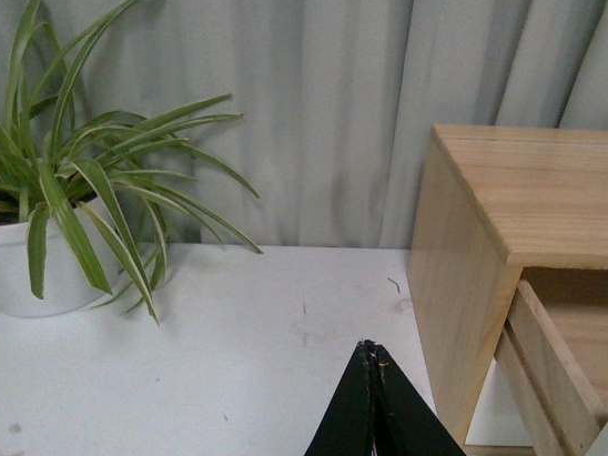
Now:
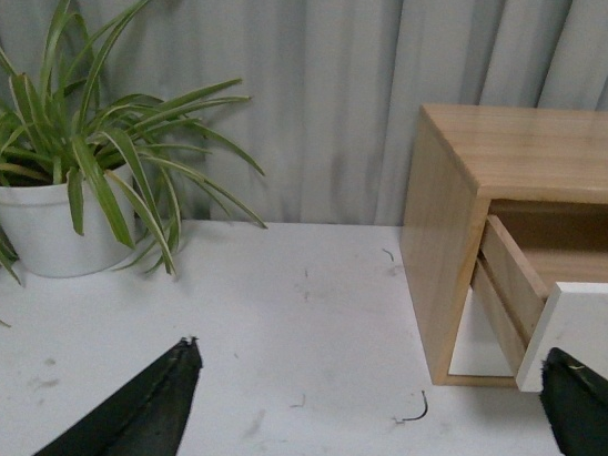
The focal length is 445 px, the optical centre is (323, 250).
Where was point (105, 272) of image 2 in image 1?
[83, 310]
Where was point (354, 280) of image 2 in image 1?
[357, 317]
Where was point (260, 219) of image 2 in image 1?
[254, 243]
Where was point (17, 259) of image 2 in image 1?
out of view
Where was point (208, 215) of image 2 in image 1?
[198, 239]
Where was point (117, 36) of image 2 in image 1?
[90, 48]
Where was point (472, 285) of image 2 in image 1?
[496, 357]
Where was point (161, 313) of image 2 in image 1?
[143, 362]
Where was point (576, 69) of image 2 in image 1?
[606, 84]
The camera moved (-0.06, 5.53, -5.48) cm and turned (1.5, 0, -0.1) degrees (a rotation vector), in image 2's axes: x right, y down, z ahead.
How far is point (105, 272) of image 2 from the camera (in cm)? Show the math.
Same point in image 1: (83, 310)
Lens distortion: small
Without the rotation = (83, 310) rotated by (-1.5, 0, 0.1) degrees = (82, 321)
Parallax in y = 321 − 272 = 49 px
Pixels from centre = 321 − 250 = 71 px
Depth = (focal length × move down − pixels from centre × move ahead) / parallax = (445 × 5.53 − 71 × (-5.48)) / 49 = (2460.85 − (-389.08)) / 49 = 2849.93 / 49 = 58.2 cm
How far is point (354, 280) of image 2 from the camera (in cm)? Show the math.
Same point in image 1: (357, 317)
Lens distortion: small
Without the rotation = (357, 317) rotated by (-1.5, 0, 0.1) degrees = (357, 329)
Parallax in y = 329 − 280 = 49 px
Pixels from centre = 329 − 250 = 79 px
Depth = (focal length × move down − pixels from centre × move ahead) / parallax = (445 × 5.53 − 79 × (-5.48)) / 49 = (2460.85 − (-432.92)) / 49 = 2893.77 / 49 = 59.1 cm
